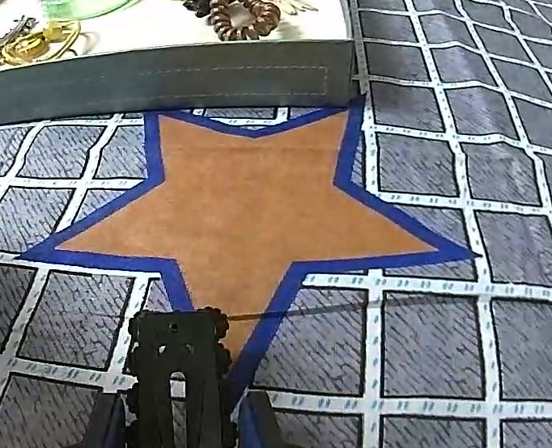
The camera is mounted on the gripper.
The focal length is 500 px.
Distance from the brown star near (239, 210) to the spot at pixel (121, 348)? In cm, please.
approximately 7cm
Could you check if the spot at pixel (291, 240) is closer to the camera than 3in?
no
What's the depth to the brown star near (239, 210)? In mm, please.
approximately 189mm
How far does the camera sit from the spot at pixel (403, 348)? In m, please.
approximately 0.15m
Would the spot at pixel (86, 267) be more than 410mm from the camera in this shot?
no
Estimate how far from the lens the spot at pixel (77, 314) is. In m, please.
approximately 0.16m
